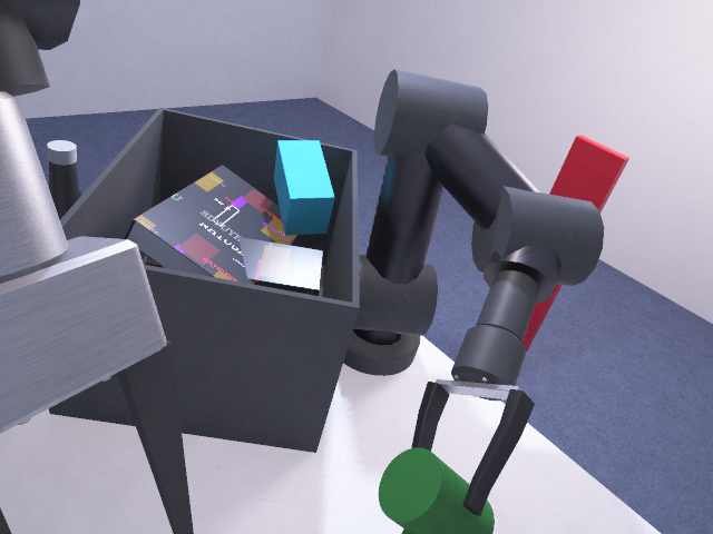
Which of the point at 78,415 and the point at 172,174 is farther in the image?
the point at 172,174

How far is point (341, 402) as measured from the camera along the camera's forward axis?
743mm

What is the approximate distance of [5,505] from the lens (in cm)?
53.7

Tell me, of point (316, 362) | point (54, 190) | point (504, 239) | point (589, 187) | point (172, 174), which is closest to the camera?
point (316, 362)

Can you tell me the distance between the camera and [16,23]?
199 mm

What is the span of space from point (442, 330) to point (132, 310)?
7.447 feet

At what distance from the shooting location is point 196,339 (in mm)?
571

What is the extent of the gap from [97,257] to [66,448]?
46.1 cm

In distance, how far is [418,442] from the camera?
1.876 feet

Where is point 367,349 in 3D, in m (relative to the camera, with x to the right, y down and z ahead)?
(0.015, 0.115, 0.786)

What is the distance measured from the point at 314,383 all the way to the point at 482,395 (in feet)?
0.575

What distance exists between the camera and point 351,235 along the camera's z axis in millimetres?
673

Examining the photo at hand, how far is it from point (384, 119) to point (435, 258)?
89.75 inches

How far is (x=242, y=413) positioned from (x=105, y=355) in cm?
41.4

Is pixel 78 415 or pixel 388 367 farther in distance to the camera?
pixel 388 367

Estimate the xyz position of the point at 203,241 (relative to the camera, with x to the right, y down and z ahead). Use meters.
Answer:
(-0.179, -0.029, 0.666)

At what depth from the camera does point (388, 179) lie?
0.726m

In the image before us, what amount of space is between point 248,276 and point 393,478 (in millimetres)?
285

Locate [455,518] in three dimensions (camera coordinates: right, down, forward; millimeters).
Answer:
(85, 218, 491)

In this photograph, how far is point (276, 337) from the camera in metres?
0.570

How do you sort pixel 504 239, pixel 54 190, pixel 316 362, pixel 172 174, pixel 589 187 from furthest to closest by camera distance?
pixel 589 187, pixel 172 174, pixel 54 190, pixel 504 239, pixel 316 362

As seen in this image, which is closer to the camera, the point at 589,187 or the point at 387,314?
the point at 387,314

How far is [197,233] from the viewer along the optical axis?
26.44 inches
